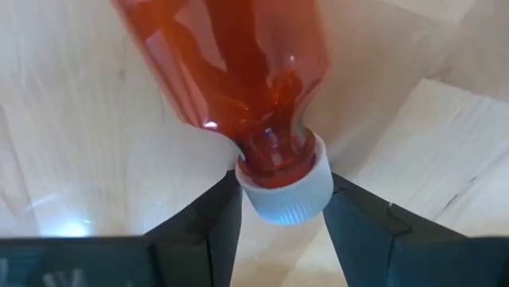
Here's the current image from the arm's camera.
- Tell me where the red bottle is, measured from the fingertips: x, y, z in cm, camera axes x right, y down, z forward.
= (-1.5, -4.3, -4.0)
